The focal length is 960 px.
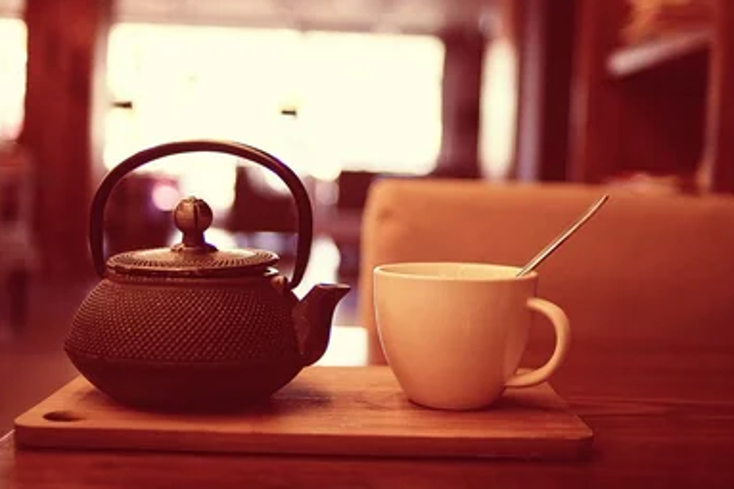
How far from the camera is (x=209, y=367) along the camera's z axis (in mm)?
634

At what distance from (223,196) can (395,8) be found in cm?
438

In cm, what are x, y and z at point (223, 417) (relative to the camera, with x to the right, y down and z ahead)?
(-10, 12, 65)

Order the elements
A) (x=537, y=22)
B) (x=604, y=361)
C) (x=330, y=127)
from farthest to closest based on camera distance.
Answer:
1. (x=330, y=127)
2. (x=537, y=22)
3. (x=604, y=361)

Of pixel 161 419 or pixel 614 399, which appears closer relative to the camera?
pixel 161 419

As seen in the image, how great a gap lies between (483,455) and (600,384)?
26cm

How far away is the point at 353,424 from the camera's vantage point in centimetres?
64

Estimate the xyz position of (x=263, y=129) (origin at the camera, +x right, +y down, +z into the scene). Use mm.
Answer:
(-1641, -1825, 15151)

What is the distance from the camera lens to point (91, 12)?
783cm

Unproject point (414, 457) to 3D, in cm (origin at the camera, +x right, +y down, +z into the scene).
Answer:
(3, 13, 62)

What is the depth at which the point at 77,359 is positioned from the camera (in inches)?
26.5

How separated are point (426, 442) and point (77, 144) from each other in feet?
25.6

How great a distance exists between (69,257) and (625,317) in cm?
694

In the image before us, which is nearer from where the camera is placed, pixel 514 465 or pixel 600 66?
pixel 514 465

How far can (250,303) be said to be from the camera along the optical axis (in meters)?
0.66

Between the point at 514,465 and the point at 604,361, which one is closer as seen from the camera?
the point at 514,465

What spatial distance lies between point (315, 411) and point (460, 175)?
292 inches

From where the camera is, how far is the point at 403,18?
1388 cm

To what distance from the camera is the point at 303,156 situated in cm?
1467

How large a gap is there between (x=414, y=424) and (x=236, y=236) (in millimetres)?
9094

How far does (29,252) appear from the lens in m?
5.29

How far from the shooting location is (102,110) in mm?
8564

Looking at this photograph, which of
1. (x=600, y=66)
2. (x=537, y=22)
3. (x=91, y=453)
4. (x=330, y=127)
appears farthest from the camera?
(x=330, y=127)
